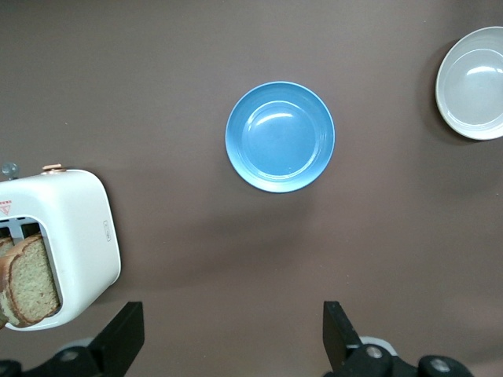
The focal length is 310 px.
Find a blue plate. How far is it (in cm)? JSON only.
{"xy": [280, 133], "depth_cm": 56.9}
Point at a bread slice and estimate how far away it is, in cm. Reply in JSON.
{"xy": [28, 294], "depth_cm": 39.2}
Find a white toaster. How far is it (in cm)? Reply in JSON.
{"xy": [61, 202], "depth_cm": 43.8}
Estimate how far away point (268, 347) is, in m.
0.643
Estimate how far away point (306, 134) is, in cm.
56.9
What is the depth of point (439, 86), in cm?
55.5
